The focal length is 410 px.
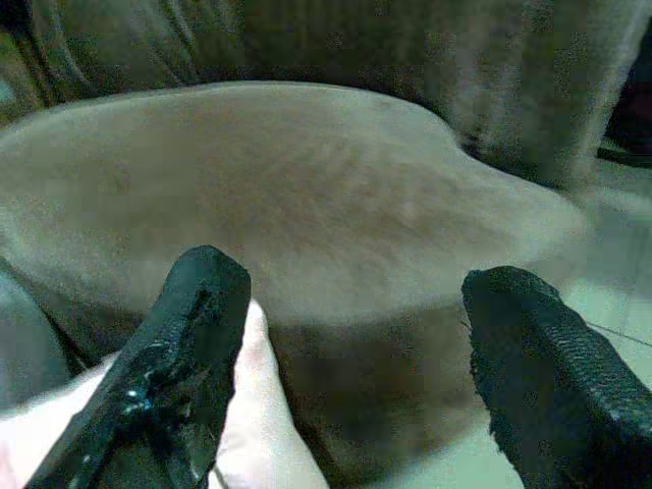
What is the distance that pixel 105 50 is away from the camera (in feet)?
2.196

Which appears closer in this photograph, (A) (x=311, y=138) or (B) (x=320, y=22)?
(A) (x=311, y=138)

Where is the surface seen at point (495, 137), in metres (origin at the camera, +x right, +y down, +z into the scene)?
(0.163, -0.100, 0.385)

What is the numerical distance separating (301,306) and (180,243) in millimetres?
103

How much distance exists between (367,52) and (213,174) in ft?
1.226

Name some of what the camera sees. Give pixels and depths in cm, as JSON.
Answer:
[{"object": "sofa seat", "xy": [336, 195], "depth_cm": 33.3}]

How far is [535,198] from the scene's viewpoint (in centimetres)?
35.1

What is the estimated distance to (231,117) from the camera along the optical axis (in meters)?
0.468

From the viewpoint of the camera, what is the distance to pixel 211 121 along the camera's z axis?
462 mm

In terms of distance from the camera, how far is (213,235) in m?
0.307

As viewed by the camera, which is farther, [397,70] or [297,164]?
[397,70]

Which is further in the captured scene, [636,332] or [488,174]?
[636,332]

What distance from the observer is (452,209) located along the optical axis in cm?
32.7

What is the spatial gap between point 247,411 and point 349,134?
27.9 cm

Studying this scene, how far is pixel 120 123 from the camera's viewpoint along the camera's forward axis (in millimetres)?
483

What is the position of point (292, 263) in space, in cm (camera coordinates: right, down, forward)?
(-2.1, 1.5, 29.1)

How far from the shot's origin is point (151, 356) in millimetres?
60
